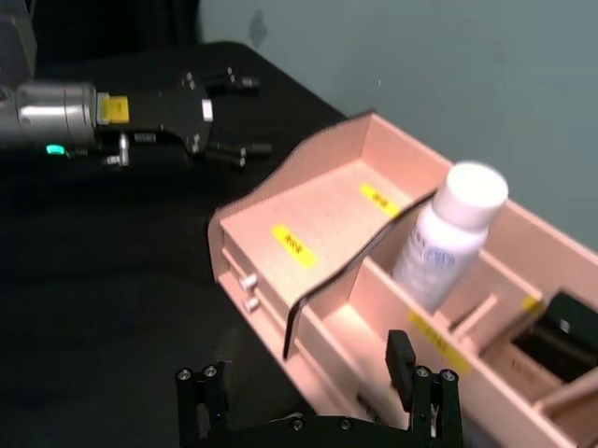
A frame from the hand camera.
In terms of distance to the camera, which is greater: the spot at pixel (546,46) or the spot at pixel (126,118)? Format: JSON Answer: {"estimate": "spot at pixel (546,46)"}
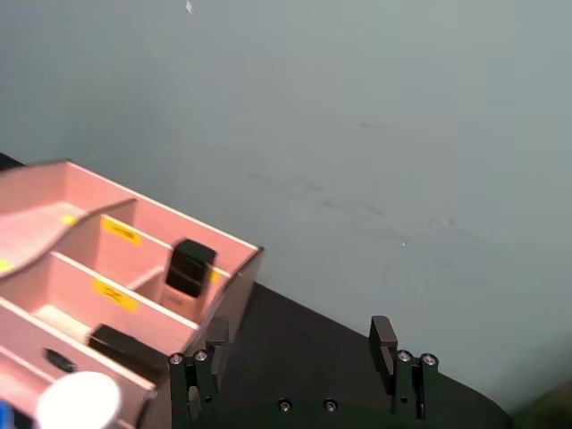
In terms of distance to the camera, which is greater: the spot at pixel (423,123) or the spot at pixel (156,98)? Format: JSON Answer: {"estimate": "spot at pixel (156,98)"}
